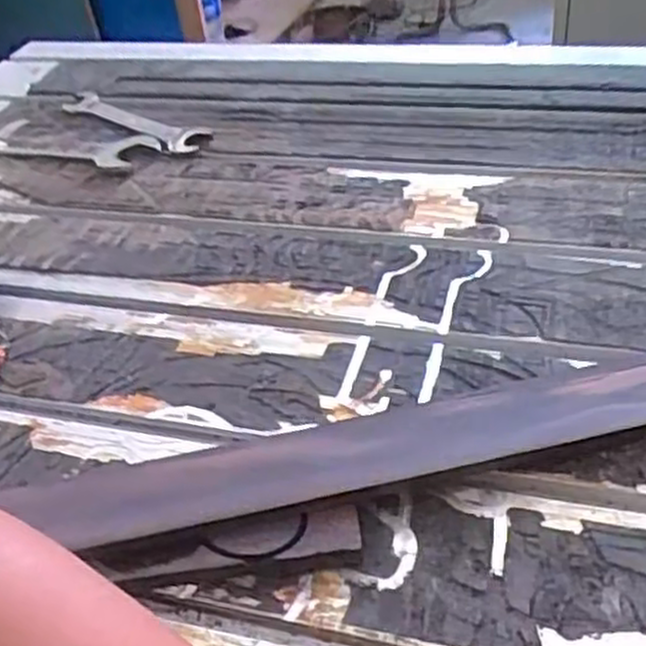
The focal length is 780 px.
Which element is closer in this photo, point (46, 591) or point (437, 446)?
point (46, 591)

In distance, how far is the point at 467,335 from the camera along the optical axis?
47.3 centimetres

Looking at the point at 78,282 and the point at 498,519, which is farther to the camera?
the point at 78,282

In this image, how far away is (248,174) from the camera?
0.664 m

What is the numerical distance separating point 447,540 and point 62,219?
1.387 feet

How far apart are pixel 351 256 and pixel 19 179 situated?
1.102 feet

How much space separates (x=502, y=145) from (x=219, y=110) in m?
0.279

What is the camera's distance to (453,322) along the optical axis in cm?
48.6

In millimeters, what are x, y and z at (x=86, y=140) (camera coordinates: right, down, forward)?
(-217, -167, 727)

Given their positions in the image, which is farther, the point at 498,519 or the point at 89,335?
the point at 89,335

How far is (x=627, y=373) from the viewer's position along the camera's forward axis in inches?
16.22

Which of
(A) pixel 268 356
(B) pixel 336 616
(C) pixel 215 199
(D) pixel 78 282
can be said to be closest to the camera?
(B) pixel 336 616

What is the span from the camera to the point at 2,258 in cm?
60.4

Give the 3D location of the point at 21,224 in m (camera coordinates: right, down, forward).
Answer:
(-0.243, -0.079, 0.640)

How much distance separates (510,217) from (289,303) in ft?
0.576

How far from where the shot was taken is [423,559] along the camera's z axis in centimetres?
35.8

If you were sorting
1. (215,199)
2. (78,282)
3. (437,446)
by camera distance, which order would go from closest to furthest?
(437,446), (78,282), (215,199)

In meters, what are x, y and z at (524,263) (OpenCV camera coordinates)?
(0.135, -0.040, 0.519)

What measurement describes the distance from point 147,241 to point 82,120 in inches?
9.51

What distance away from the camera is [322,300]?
517mm

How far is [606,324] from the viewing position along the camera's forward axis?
46.4cm

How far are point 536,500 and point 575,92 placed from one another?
450 millimetres

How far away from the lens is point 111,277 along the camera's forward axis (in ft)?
1.848
